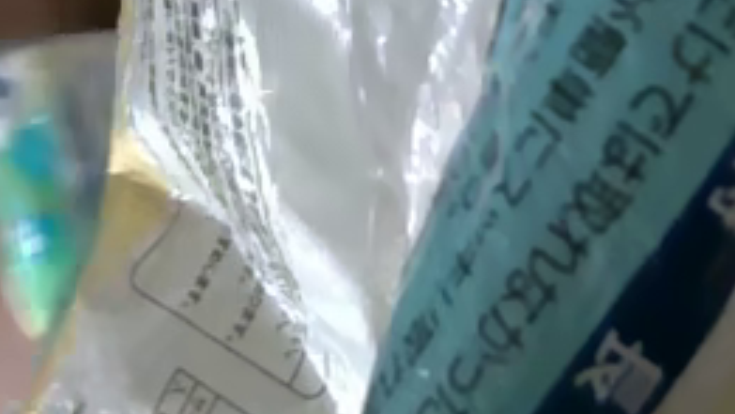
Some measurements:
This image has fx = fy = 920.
Query: Does the point at [71, 139] fall at a range of less than 10 inches from the camera?
a: Yes
b: No
Result: a
Query: I'm trying to tell which is farther from the camera, the point at [108, 409] or the point at [468, 387].
a: the point at [108, 409]
b: the point at [468, 387]
Result: a
Query: Find the depth of the point at [15, 167].
a: 8.3 inches
b: 2.7 inches
c: 4.7 inches
Result: a
Query: Could you figure out which of the point at [570, 285] and the point at [181, 378] is farther away?
a: the point at [570, 285]
b: the point at [181, 378]
Result: b
Query: The point at [412, 401] is how far from the camera?
a: 1.4 inches
b: 2.7 inches
Result: b
Query: Tell me how far it is between the point at [570, 285] and the point at [468, 387].
Result: 0.4 inches
Query: How far from the point at [71, 139] is the point at [412, 401]?
a: 3.2 inches
b: 6.0 inches
Result: b
